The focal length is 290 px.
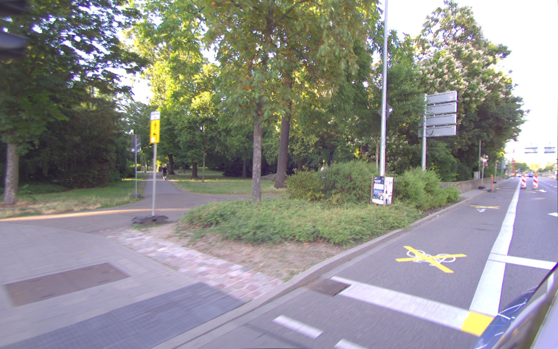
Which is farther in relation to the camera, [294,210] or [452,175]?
[452,175]

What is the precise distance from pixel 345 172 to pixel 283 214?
4.56 metres

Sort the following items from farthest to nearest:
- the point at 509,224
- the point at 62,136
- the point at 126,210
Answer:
the point at 62,136 → the point at 126,210 → the point at 509,224

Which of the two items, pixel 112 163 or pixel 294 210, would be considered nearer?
pixel 294 210

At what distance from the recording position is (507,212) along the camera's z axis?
10.5 meters

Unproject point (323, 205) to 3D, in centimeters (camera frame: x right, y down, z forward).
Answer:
(157, 107, 944)

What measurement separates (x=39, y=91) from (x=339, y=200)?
12.2 metres

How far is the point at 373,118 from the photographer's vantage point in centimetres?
1414

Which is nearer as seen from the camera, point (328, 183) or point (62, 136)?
point (328, 183)

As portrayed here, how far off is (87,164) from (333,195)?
53.5ft

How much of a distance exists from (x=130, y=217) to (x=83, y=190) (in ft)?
34.0

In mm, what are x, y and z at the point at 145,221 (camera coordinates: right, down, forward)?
(-3369, 1254, 7477)

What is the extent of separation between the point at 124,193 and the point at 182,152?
23211mm

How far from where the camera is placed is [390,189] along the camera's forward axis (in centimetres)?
935

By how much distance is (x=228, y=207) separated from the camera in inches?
281

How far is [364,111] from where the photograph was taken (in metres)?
13.5

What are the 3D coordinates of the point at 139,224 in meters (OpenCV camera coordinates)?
(-3.51, 1.31, 7.43)

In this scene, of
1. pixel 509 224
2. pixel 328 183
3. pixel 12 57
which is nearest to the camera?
pixel 12 57

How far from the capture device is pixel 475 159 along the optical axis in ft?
102

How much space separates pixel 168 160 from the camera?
51.2 m

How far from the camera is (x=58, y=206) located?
33.3 ft

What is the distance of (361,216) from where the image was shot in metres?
6.76

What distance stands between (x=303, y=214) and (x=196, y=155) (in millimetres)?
32298
